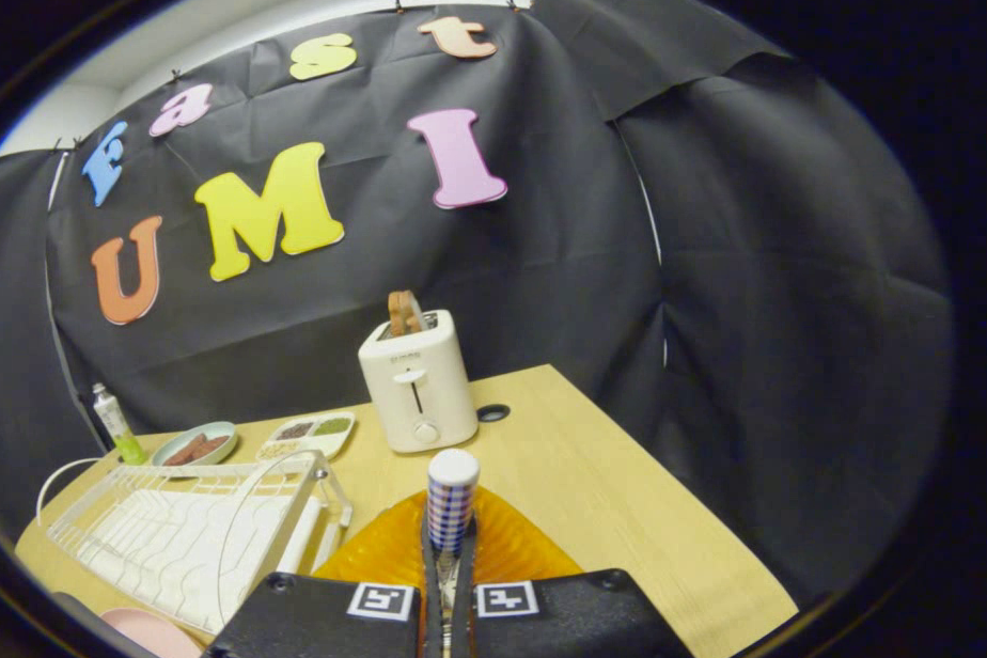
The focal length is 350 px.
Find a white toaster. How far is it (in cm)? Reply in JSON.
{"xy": [412, 364], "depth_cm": 39.0}
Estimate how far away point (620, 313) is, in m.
0.73
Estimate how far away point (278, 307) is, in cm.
68.5
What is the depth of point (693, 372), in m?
0.66
